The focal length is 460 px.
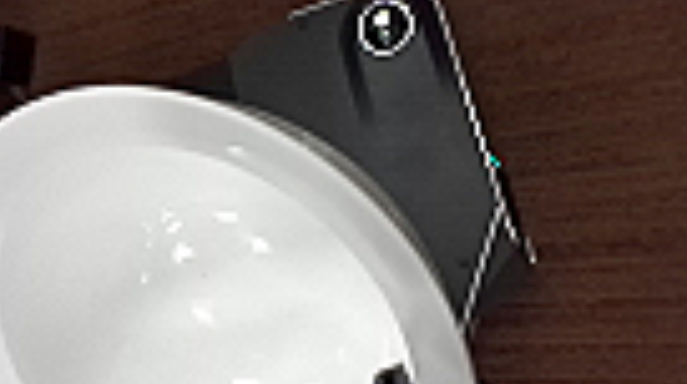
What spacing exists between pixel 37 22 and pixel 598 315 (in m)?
1.056

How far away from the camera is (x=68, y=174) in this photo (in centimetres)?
15.4

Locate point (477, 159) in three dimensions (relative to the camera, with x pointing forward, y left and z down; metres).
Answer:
(0.418, -0.124, -0.030)

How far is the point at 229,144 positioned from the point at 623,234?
1.687ft

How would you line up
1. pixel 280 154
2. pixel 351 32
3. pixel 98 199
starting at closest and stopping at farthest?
1. pixel 280 154
2. pixel 98 199
3. pixel 351 32

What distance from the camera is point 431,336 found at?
12.7cm

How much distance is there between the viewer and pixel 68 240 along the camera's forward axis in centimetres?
16.2

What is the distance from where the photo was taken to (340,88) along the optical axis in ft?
1.483

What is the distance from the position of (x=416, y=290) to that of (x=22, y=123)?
0.420ft

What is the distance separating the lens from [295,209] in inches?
5.91

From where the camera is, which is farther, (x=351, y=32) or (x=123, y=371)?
(x=351, y=32)

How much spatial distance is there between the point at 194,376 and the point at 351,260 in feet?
0.241

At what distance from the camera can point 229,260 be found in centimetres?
16.2

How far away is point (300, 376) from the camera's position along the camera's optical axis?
6.31 inches

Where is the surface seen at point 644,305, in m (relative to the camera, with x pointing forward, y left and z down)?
(0.533, -0.358, 0.136)

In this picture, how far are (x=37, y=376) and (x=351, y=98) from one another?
34.4 centimetres

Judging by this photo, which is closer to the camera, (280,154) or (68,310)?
(280,154)

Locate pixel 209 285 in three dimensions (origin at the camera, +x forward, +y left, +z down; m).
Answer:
(0.165, 0.048, 0.033)

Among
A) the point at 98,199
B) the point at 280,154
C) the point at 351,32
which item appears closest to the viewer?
the point at 280,154

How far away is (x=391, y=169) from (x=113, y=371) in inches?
12.08

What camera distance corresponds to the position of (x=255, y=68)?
0.497 m

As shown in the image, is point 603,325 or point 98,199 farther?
point 603,325

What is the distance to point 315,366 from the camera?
0.159 metres
